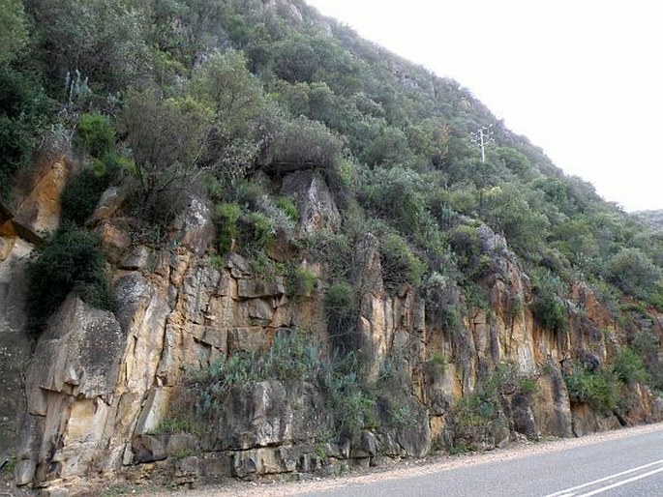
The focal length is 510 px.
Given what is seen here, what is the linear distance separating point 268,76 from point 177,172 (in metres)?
14.7

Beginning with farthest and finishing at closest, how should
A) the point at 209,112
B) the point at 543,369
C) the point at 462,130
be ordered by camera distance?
the point at 462,130 → the point at 543,369 → the point at 209,112

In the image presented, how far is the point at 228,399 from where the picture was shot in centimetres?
1187

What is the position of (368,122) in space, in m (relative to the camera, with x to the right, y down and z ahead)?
(1.93, -6.62, 26.73)

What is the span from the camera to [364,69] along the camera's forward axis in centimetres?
3456

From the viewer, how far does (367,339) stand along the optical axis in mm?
15156

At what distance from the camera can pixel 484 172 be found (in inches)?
1309

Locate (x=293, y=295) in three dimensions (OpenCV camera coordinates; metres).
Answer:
(-1.10, 1.37, 14.86)

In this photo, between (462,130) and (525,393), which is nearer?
(525,393)

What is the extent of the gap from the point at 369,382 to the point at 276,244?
4874 mm

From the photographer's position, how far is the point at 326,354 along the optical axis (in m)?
14.8

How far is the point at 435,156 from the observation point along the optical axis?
32000 mm

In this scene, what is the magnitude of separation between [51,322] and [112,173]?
4099 millimetres

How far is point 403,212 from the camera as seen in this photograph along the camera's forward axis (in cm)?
2030

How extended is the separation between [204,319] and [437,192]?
1453cm

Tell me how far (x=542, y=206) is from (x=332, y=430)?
27.7m

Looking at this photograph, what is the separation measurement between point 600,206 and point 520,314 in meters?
30.6

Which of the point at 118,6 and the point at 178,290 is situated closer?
the point at 178,290

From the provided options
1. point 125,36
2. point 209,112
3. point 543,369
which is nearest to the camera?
point 209,112

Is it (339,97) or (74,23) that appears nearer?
(74,23)

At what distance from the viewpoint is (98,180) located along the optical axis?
1286 centimetres

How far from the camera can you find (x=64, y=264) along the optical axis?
10.9 meters

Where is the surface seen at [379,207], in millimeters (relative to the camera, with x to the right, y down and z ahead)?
(1929, -1639, 20328)
